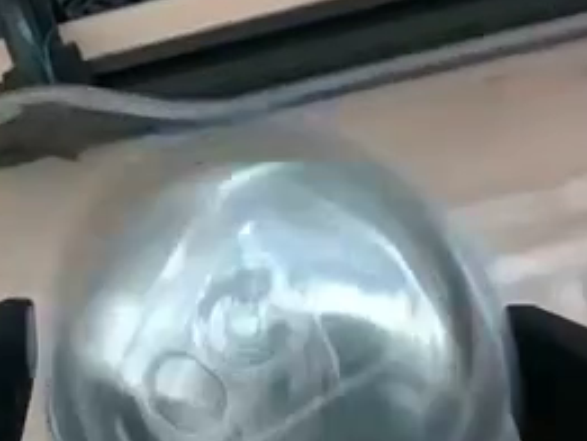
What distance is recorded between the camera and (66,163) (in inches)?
9.19

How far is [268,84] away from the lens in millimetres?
228

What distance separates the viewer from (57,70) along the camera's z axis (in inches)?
8.28

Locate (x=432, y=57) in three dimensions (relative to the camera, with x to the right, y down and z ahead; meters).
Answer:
(0.042, -0.051, 0.233)

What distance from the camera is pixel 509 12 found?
0.229m

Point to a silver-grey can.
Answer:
(257, 374)

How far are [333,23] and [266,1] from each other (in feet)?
0.073

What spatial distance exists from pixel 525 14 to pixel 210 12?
0.096 m

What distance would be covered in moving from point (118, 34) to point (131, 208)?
0.055m

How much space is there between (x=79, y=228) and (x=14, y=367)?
140 millimetres

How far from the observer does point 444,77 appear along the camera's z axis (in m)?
0.234

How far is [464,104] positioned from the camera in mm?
232

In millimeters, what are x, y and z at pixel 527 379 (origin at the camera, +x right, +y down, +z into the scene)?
(31, 21, 103)

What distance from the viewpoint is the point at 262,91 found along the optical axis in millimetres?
230

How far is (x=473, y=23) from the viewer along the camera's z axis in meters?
0.229
